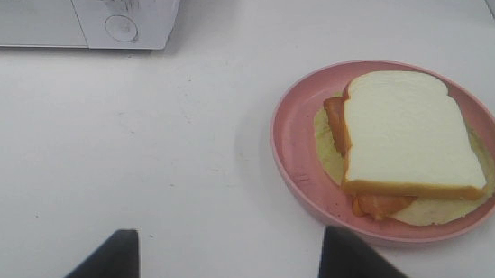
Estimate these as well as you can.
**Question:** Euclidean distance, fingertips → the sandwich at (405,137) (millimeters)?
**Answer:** Looks like 301 millimeters.

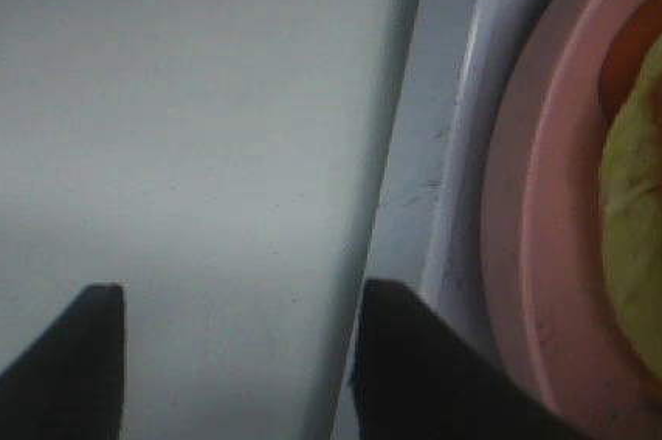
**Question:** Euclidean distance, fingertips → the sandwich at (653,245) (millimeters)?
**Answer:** Looks like 168 millimeters.

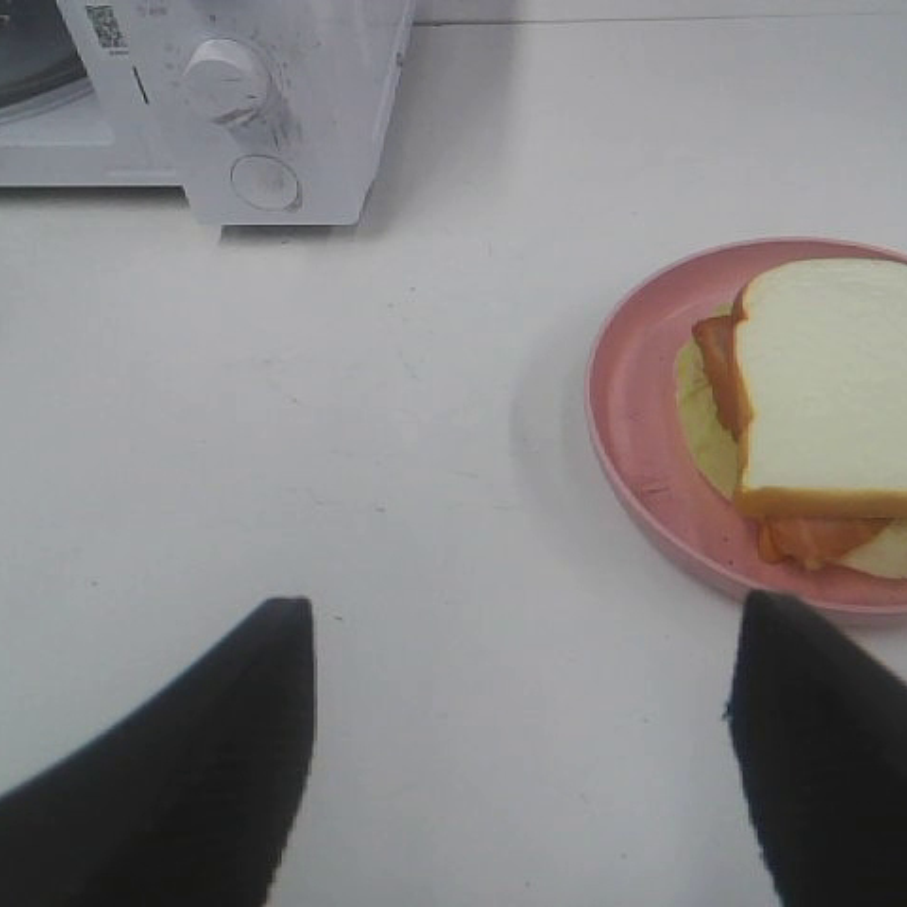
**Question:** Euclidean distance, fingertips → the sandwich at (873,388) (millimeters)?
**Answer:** Looks like 305 millimeters.

